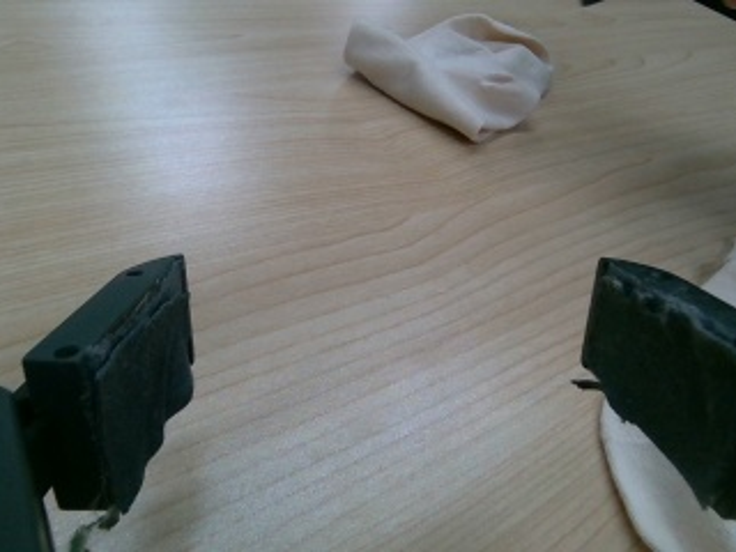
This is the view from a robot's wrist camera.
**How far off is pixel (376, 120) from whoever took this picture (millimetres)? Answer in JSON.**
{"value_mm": 233}

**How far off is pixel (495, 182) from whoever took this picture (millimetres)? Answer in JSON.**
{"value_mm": 219}

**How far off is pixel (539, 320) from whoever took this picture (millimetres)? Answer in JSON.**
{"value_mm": 169}

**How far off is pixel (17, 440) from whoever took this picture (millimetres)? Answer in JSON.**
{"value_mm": 54}

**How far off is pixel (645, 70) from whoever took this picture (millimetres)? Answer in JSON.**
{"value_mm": 356}

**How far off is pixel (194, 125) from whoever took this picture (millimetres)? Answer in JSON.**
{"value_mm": 199}

